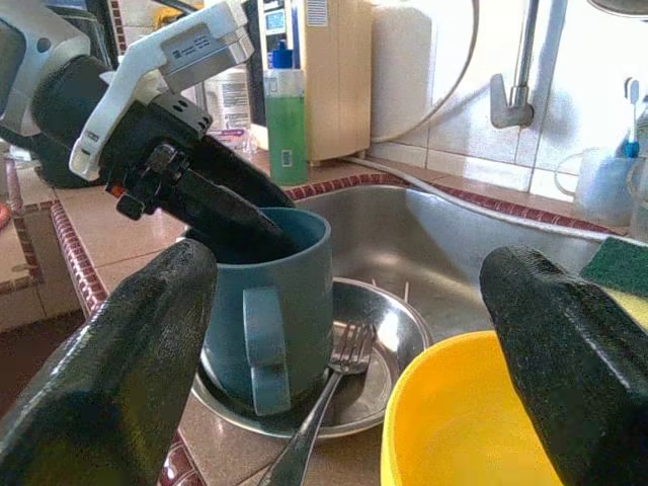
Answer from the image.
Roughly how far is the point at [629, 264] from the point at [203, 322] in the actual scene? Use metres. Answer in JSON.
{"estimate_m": 0.36}
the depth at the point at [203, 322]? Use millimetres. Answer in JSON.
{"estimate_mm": 92}
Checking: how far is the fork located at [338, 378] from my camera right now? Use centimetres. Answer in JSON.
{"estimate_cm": 24}
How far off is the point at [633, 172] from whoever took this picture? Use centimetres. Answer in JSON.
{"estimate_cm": 42}
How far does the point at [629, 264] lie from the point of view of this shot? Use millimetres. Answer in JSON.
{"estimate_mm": 325}
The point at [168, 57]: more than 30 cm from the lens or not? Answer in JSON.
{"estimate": false}
